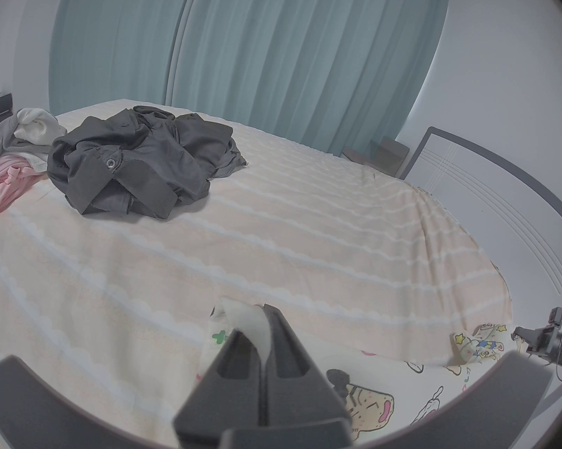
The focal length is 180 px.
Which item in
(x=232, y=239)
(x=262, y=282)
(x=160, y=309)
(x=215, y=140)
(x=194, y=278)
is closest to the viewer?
(x=160, y=309)

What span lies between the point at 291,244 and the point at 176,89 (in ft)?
4.426

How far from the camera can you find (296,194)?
17.92 inches

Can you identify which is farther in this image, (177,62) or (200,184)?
(177,62)

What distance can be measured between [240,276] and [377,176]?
777 millimetres

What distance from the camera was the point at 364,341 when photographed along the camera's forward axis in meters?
0.203

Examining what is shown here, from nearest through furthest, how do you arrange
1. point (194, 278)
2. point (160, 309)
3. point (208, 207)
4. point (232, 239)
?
point (160, 309) < point (194, 278) < point (232, 239) < point (208, 207)

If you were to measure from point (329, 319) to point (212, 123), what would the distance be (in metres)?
0.426

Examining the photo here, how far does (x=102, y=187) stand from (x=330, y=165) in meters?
0.827

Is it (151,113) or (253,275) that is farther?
(151,113)

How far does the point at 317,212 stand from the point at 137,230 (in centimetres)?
35.4

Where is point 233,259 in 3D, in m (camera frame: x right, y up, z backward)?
(-0.063, -0.048, -0.236)

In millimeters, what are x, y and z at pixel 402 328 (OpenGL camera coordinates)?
(190, -160, -232)

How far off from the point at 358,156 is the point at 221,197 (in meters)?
1.275

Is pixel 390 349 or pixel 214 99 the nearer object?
pixel 390 349

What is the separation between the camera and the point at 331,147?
4.324ft

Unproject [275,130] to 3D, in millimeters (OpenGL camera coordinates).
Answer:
(-27, 654, -1164)

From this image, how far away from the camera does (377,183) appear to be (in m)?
0.710

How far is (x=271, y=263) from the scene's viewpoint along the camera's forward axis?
25.5 centimetres

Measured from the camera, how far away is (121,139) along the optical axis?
18.7 centimetres

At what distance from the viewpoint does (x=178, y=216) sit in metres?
0.256

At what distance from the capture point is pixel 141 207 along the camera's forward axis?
0.212 meters

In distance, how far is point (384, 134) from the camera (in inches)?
49.67
